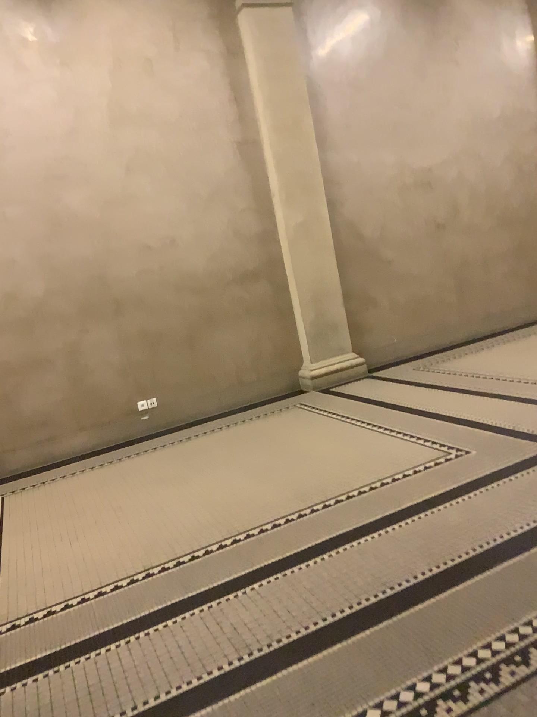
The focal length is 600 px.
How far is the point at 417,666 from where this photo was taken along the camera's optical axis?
77.0 inches

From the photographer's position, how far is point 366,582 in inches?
98.1

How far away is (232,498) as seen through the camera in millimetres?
3781

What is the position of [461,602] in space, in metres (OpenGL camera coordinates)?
(0.74, -0.95, -2.25)

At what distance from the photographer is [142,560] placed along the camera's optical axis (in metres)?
3.13

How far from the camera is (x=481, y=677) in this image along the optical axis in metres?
1.85

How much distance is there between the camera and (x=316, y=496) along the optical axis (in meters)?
3.56

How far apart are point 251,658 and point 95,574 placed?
124cm

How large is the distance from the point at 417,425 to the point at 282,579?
2235 millimetres

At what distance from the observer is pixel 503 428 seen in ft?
13.5

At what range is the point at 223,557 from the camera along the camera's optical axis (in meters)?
2.99

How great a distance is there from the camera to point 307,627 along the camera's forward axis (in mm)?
2268

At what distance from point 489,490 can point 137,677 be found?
1.97 meters

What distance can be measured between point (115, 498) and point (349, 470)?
165 cm

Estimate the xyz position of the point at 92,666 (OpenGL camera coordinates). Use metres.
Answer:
(-0.67, -1.21, -2.29)

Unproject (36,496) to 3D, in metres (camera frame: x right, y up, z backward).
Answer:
(-1.78, -1.12, -4.60)
